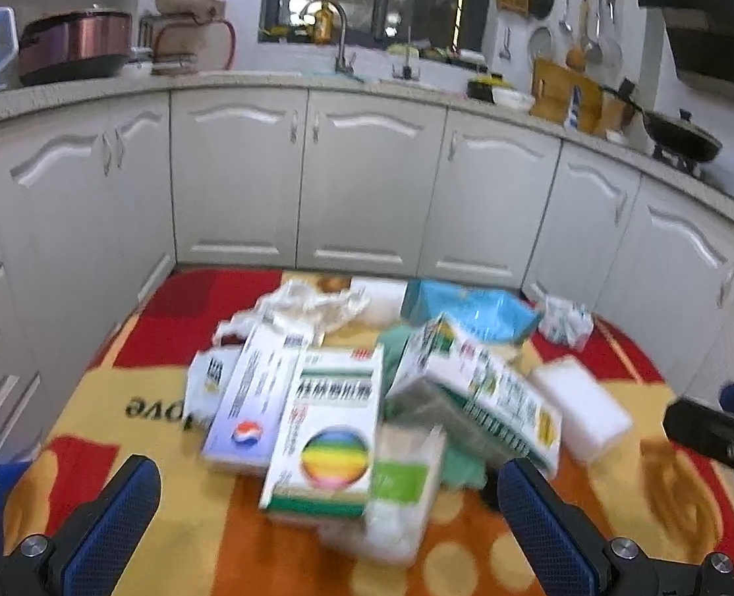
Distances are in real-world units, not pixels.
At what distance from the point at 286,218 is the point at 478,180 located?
691 mm

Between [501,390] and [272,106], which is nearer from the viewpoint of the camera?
[501,390]

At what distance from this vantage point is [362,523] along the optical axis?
16.7 centimetres

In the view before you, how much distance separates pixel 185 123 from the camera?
45.67 inches

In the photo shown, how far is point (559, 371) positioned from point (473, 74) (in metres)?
1.762

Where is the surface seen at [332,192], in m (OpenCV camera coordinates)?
(-0.113, -0.364, 1.363)

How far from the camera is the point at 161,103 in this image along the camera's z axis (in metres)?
1.047

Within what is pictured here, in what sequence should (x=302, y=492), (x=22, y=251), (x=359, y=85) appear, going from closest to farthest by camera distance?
(x=302, y=492) → (x=22, y=251) → (x=359, y=85)

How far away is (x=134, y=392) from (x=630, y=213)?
1.244m

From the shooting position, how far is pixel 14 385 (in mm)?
456

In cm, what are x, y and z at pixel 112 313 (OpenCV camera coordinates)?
(-62.4, 2.1, 86.4)

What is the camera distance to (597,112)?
147.9 cm

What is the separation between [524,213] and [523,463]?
1523mm

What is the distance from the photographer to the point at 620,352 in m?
0.410

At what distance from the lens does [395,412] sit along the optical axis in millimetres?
225

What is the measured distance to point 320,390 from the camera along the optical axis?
217mm

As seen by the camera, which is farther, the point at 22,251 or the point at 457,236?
the point at 457,236

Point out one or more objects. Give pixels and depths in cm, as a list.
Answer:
- white-and-blue box [256, 402]: 22.9 cm
- rainbow disc [329, 435]: 19.4 cm
